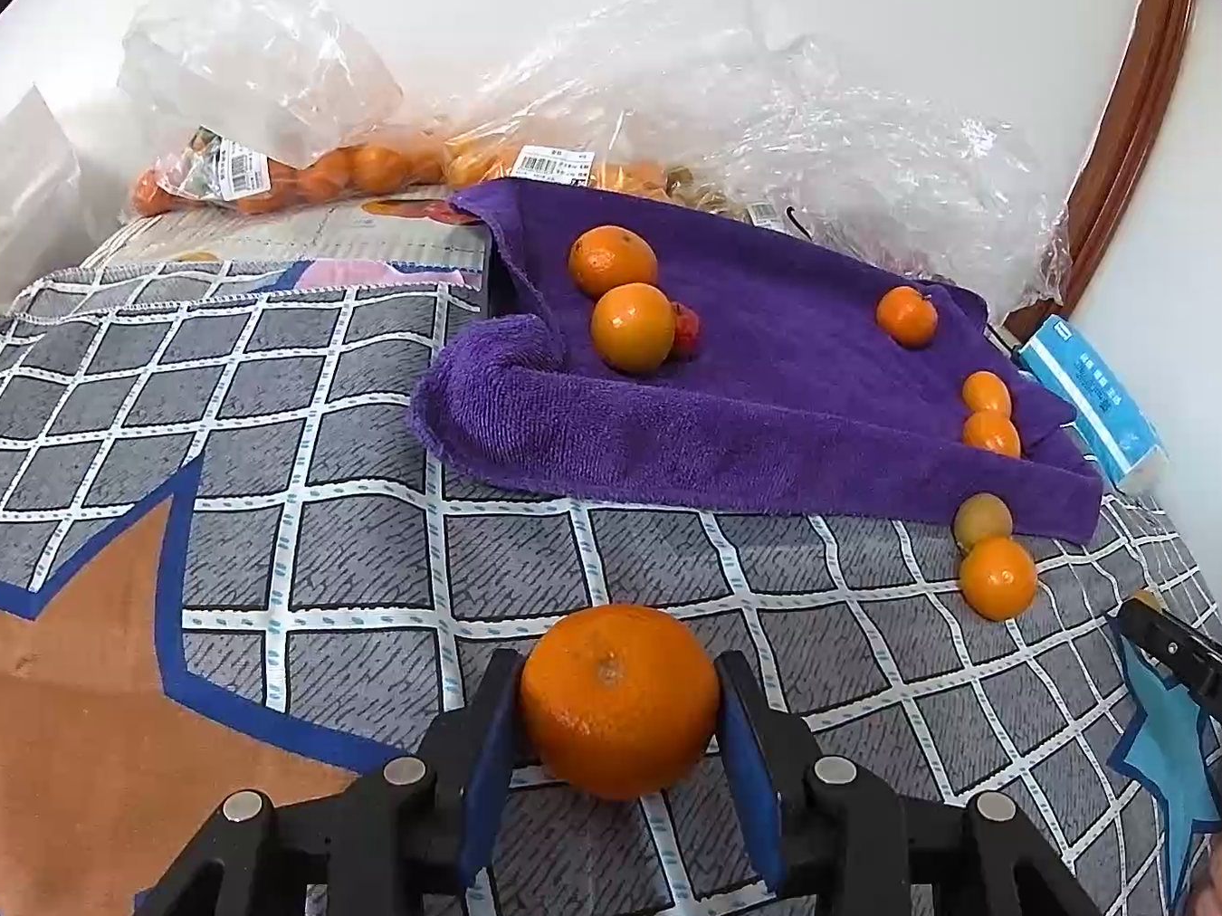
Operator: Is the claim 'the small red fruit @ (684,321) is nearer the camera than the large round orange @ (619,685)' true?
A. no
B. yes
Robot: A. no
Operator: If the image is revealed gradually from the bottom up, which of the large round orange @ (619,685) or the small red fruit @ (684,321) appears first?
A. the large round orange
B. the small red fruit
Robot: A. the large round orange
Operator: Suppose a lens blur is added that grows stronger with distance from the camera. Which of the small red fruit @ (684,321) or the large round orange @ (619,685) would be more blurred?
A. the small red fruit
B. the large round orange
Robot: A. the small red fruit
